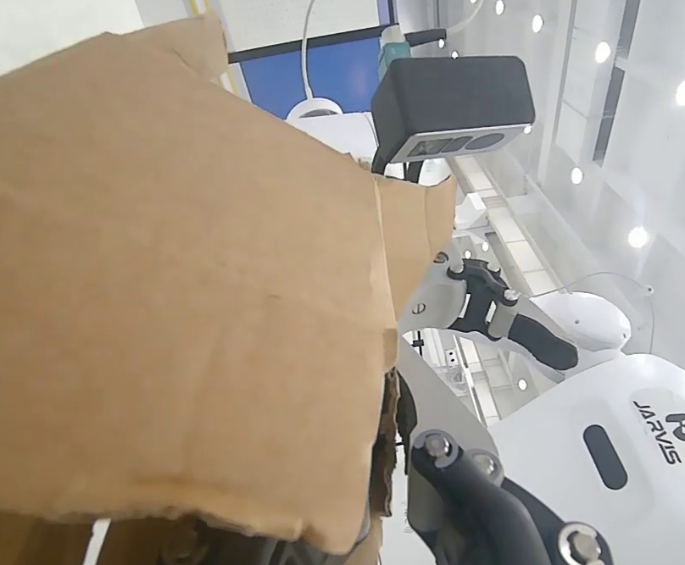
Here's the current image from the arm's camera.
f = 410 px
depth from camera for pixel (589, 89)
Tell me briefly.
The z-distance from the camera to pixel (589, 89) is 472.7 centimetres.
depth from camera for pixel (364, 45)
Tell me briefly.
The z-distance from the camera to pixel (364, 45) is 277.4 centimetres.
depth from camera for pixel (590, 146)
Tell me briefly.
The z-distance from the camera to pixel (590, 146) is 489.3 centimetres.
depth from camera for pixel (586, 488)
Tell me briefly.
The z-distance from the camera to pixel (586, 488) is 34.8 centimetres.
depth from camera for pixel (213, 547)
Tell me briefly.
The z-distance from the camera to pixel (213, 547) is 6.4 centimetres.
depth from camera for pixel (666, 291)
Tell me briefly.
The z-distance from the camera to pixel (666, 291) is 395.5 centimetres.
